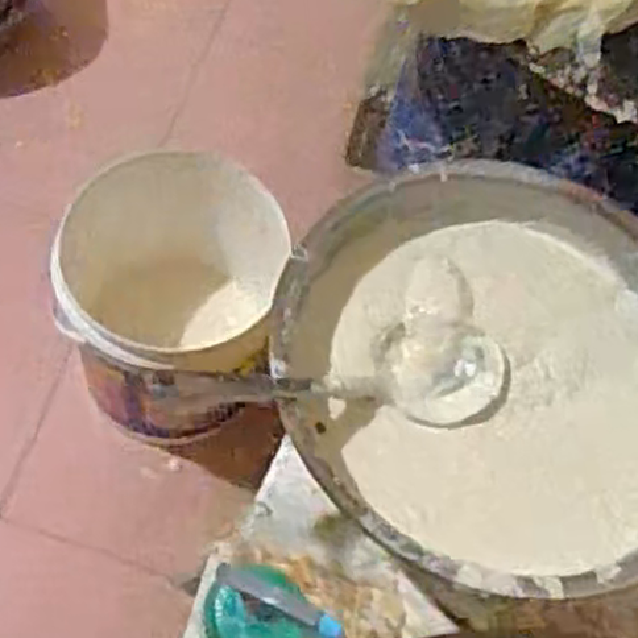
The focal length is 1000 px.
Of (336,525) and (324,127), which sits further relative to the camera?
(324,127)

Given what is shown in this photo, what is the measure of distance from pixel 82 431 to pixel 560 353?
830 mm

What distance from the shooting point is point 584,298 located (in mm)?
967

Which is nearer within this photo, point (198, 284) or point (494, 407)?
point (494, 407)

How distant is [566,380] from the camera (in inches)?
37.01

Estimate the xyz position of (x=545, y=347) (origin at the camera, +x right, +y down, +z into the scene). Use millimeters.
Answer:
(202, 25, 952)

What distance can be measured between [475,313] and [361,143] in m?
0.95

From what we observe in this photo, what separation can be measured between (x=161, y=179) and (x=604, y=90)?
2.150 feet

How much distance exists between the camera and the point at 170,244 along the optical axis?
4.706 feet

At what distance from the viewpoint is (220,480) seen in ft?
4.88

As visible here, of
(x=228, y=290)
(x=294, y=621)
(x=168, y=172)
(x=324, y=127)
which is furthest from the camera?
(x=324, y=127)

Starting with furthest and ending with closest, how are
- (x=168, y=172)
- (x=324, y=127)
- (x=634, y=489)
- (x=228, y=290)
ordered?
(x=324, y=127) → (x=228, y=290) → (x=168, y=172) → (x=634, y=489)

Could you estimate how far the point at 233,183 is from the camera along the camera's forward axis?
1.39m

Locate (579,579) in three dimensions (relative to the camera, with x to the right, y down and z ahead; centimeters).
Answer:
(19.6, 19.8, 80.8)

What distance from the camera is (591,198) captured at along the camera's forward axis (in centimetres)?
98.4

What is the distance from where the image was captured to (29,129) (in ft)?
5.95

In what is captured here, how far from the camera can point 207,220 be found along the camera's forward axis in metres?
1.42

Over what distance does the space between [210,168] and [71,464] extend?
0.51m

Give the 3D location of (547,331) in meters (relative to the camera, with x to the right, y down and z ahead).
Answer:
(0.206, 0.010, 0.956)

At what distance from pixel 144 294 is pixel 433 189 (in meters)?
0.61

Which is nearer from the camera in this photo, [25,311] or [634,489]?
[634,489]

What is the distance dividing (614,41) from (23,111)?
3.894 feet

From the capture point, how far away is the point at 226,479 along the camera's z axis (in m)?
1.49
